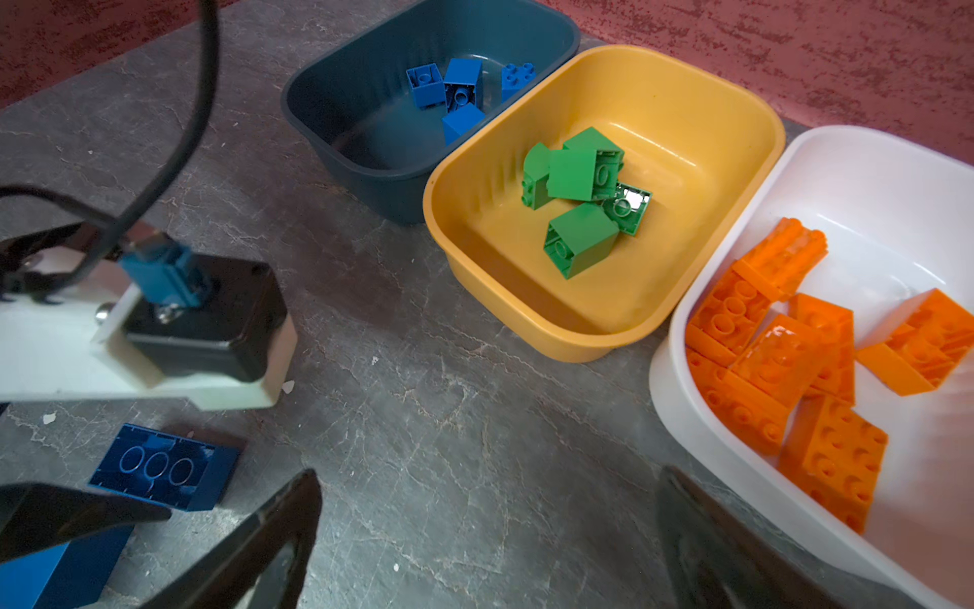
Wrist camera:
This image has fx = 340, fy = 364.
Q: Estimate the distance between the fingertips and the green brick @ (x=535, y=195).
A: Looks like 22.4 centimeters.
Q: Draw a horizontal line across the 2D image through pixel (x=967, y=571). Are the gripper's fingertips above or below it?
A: In the 2D image, the gripper's fingertips are above pixel (x=967, y=571).
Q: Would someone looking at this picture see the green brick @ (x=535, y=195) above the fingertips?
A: Yes.
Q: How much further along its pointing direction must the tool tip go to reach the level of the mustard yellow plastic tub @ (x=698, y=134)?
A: 24.8 centimeters along the approach axis.
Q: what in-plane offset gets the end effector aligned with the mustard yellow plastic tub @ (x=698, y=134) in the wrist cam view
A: That's 18.5 centimeters to the right and 7.1 centimeters up.
